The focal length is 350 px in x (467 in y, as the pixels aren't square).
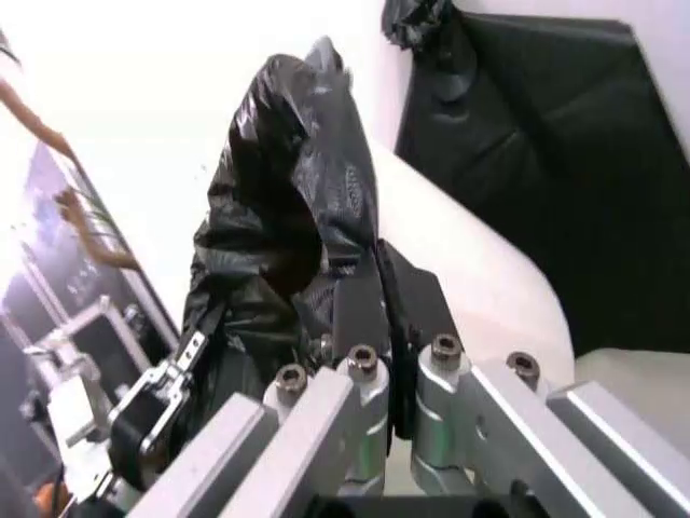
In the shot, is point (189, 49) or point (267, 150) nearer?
point (267, 150)

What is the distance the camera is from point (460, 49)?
371 mm

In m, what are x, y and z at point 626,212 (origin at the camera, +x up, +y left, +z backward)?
(0.036, -0.277, -0.334)

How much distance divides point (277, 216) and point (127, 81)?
1.664 feet

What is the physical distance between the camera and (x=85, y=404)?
28.0 centimetres

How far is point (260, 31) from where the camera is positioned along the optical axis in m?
0.493

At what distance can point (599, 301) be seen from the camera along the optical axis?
1.274ft

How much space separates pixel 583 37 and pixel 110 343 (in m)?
1.326

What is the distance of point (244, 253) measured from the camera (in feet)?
1.088

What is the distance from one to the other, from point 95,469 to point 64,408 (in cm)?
5.0

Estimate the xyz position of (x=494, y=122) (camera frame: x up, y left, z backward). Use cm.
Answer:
(11.6, -17.0, -38.5)

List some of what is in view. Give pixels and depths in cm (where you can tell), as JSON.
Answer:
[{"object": "flat knotted bag", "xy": [538, 140], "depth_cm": 36.8}, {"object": "trash bin", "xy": [464, 269]}, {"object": "garbage bag", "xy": [291, 216]}]

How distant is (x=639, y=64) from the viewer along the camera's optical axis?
0.938ft

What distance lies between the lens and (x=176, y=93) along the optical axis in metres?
0.598

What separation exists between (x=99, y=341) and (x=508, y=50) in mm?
1272

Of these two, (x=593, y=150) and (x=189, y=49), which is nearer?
(x=593, y=150)

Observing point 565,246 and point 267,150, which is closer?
point 267,150

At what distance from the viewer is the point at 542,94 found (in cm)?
33.9
